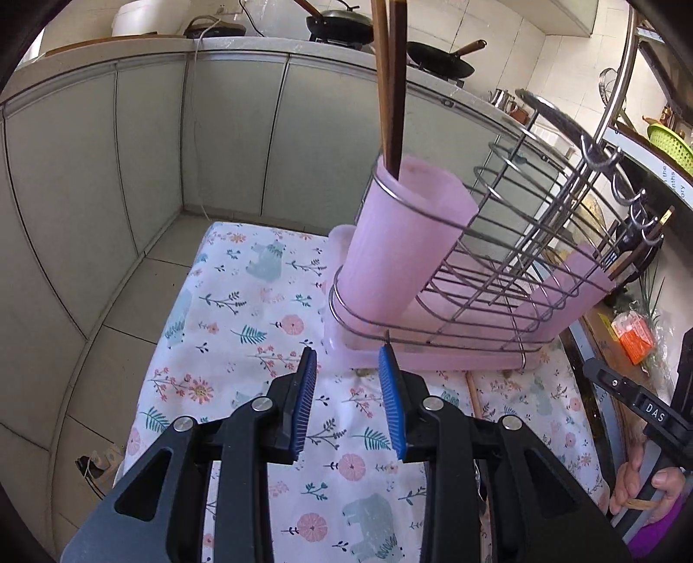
Width of the pink cup at (398, 247) greater than 4 cm? Yes or no?
Answer:
Yes.
Report the point-to-point distance between the floral cloth at (244, 317) and the pink cup at (398, 247).
Answer:
~15.7 cm.
Between the pink cup at (398, 247) and the floral cloth at (244, 317), which is at greater depth?
Answer:
The floral cloth.
